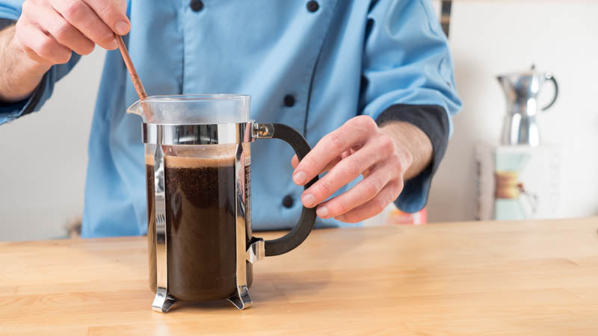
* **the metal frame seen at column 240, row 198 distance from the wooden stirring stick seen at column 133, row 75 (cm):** 14.0
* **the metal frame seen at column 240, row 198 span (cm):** 15.0
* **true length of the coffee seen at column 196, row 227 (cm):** 12.0
